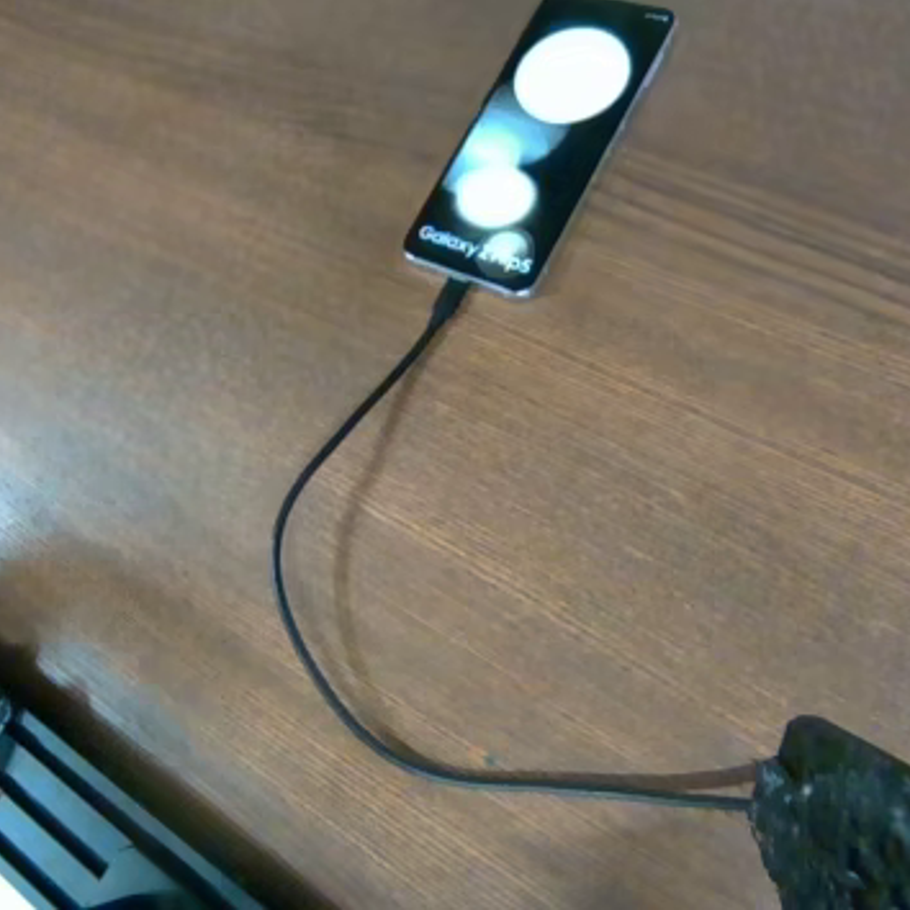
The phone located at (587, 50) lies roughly 41.3 cm from the fingertips.
